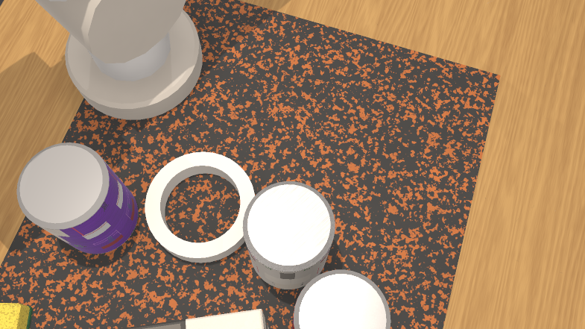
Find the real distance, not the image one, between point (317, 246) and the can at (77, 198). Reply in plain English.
Around 195mm.

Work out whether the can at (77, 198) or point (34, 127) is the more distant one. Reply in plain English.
It would be point (34, 127).

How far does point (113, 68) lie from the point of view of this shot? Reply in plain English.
Roughly 574mm from the viewpoint.

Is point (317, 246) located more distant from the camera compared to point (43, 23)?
no

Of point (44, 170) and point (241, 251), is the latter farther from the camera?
yes

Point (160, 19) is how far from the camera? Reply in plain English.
It's about 513mm away.

